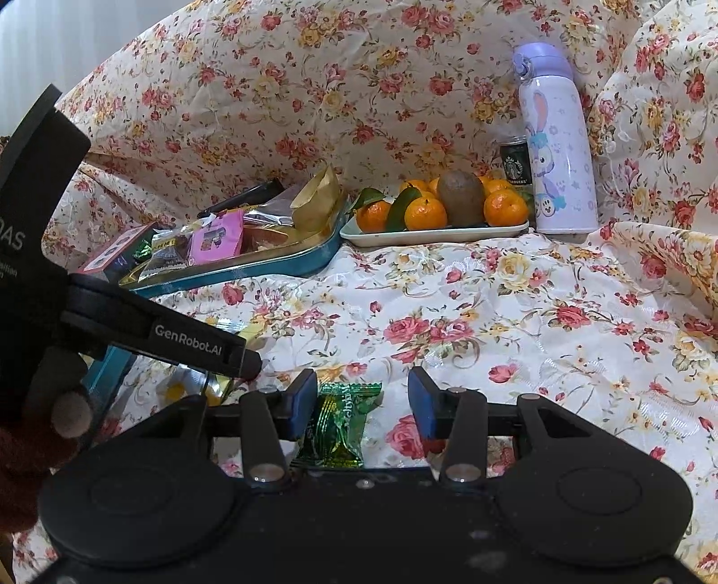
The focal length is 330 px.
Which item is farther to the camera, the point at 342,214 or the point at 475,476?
the point at 342,214

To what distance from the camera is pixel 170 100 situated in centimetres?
35.0

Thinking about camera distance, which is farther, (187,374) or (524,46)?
(524,46)

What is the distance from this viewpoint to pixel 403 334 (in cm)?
20.8

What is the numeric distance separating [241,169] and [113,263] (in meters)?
0.23

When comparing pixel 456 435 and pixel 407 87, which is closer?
pixel 456 435

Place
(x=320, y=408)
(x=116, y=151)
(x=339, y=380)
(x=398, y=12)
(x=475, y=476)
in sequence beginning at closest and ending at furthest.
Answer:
(x=475, y=476) < (x=320, y=408) < (x=339, y=380) < (x=398, y=12) < (x=116, y=151)

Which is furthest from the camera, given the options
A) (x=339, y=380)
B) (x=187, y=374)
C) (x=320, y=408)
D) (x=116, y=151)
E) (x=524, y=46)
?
(x=116, y=151)

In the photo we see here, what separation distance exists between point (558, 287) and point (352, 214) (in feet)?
0.84

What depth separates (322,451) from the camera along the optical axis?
12.1cm

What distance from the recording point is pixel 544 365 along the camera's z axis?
15.6 cm

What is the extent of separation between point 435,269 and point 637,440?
0.19 metres

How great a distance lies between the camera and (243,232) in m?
0.34

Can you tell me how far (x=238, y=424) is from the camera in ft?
0.28

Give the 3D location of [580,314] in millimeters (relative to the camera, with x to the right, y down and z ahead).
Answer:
(135, 12, 181)

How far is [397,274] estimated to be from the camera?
0.27 meters

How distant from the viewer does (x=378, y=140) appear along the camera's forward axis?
385mm

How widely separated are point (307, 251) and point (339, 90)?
0.21 meters

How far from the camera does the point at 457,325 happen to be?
0.657 feet

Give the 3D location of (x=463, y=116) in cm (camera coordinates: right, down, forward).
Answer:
(11.2, -20.8, 33.8)

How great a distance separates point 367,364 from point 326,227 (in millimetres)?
178

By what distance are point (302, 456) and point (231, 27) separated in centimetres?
46.3

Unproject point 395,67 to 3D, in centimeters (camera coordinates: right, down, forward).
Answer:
(3.1, -25.5, 31.2)
